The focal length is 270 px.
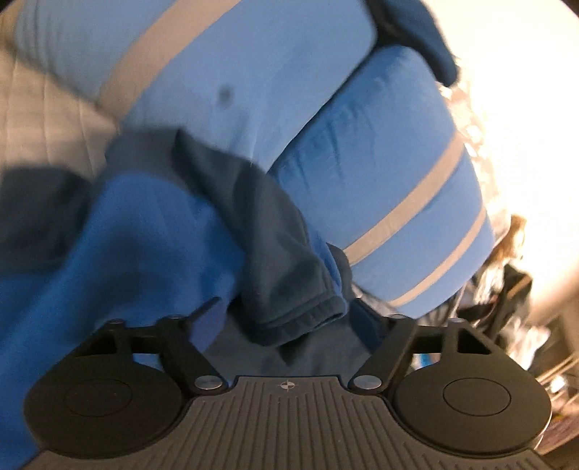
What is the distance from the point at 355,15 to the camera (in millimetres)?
215

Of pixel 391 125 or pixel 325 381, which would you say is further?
pixel 391 125

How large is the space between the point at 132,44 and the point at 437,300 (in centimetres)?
72.9

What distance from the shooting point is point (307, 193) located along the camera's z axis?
326 millimetres

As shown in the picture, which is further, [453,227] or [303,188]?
[453,227]

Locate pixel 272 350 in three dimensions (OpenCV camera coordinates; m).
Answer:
(-0.013, 0.085, 0.202)

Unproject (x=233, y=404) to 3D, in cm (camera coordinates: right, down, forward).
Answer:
(-1.3, 3.8, 5.4)

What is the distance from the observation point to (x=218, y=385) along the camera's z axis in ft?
0.20

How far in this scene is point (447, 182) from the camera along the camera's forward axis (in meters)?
0.37

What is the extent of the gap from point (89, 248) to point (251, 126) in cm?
19.2

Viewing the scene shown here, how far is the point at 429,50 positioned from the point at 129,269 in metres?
0.41

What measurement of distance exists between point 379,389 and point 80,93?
311mm

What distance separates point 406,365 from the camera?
7.2 cm

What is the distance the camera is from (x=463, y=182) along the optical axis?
38.6cm

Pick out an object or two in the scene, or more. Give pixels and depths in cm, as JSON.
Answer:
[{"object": "navy cuff", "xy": [300, 320], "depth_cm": 19.2}]

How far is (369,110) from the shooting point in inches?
11.04

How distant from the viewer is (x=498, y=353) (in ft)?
0.21

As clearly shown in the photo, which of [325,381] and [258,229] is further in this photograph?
[258,229]
